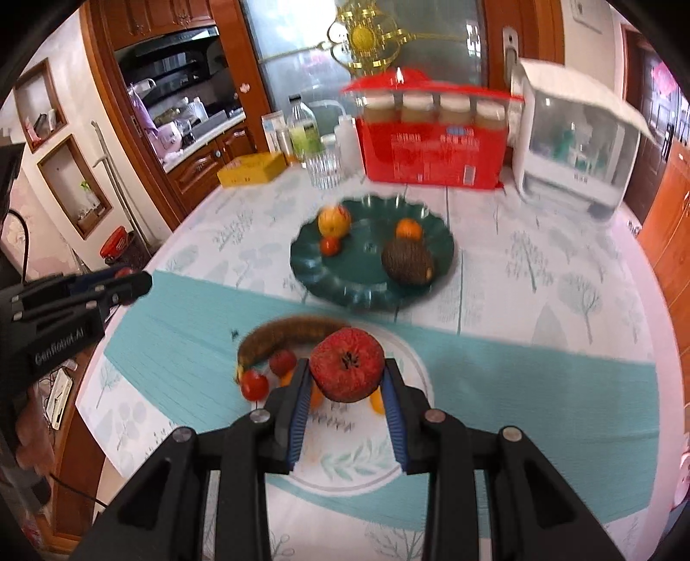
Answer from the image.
The real-world distance between the point at column 130, row 372 and the point at column 148, row 449 is approximately 6 inches.
The real-world distance between the point at column 520, row 338 and the point at column 183, row 143 is approximately 69 inches.
The real-world distance between the point at column 175, row 196 and the point at column 509, row 364 is approximately 60 inches.
The point at column 183, row 143 lies at roughly 45 inches from the camera.
